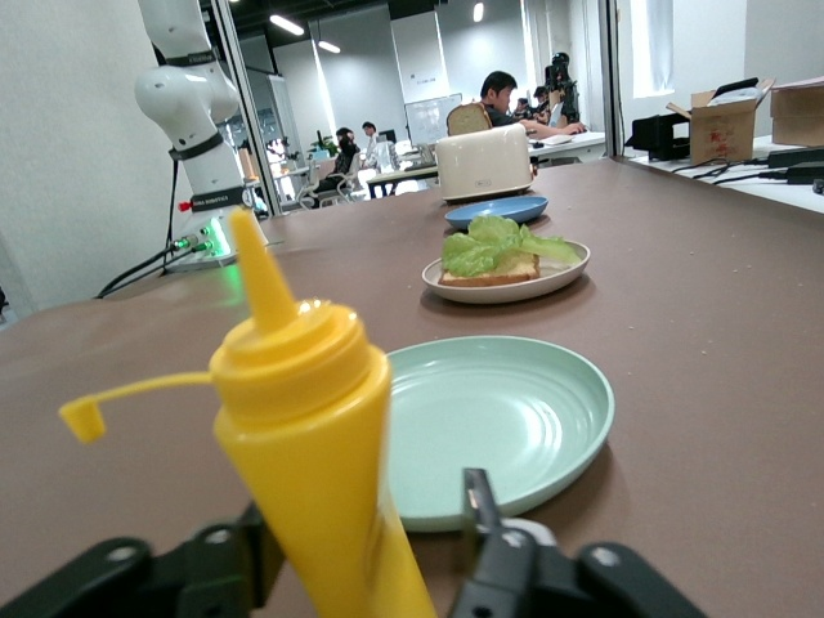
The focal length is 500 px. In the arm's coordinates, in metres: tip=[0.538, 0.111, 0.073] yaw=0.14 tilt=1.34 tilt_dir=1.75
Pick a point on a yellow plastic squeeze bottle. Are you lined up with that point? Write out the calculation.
Yellow plastic squeeze bottle: pixel (299, 376)
Going straight down, the gripper lands: below the image
Gap right in the image ≈ -0.001 m
Gap up in the image ≈ -0.039 m (measured parallel to the ground, though from here the point appears above the landing spot)
Image right, in the arm's axes = (cos(yaw), sin(yaw)) = (cos(0.14), sin(0.14)) = (0.990, 0.140)
Image up, in the arm's axes = (-sin(yaw), cos(yaw)) = (-0.140, 0.990)
Move = gap right × image right + gap up × image up = -0.001 × (0.990, 0.140) + (-0.039) × (-0.140, 0.990) = (0.004, -0.039) m
Goal = tip + move = (0.538, 0.111) + (0.004, -0.039) = (0.542, 0.072) m
Length of the move = √(0.004² + (-0.039)²) = 0.039 m
Lined up (within 0.02 m)? 0.039 ≥ 0.02, so no
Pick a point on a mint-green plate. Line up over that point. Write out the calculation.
Mint-green plate: pixel (519, 408)
Going straight down, the gripper lands: below the image
Gap right in the image ≈ 0.069 m
Gap up in the image ≈ 0.150 m
Image right, in the arm's axes = (cos(yaw), sin(yaw)) = (cos(0.14), sin(0.14)) = (0.990, 0.140)
Image up, in the arm's axes = (-sin(yaw), cos(yaw)) = (-0.140, 0.990)
Move = gap right × image right + gap up × image up = 0.069 × (0.990, 0.140) + 0.150 × (-0.140, 0.990) = (0.047, 0.158) m
Goal = tip + move = (0.538, 0.111) + (0.047, 0.158) = (0.585, 0.269) m
Length of the move = √(0.047² + 0.158²) = 0.165 m
Already lined up (within 0.02 m)? 0.165 ≥ 0.02, so no
